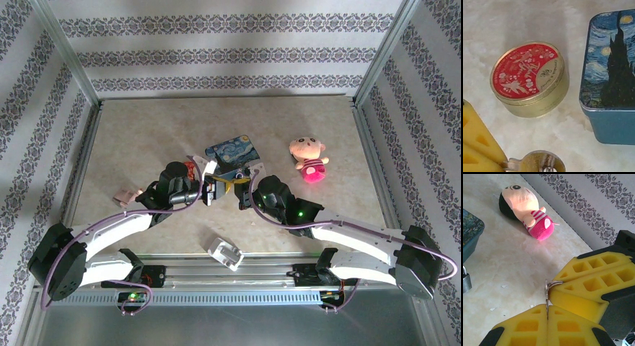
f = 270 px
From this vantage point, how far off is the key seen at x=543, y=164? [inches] ~3.7 in.
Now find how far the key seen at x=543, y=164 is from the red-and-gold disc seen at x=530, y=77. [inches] ~9.3 in.
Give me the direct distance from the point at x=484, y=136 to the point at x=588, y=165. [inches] ~7.8 in.
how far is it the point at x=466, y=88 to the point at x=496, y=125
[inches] ~3.8 in.
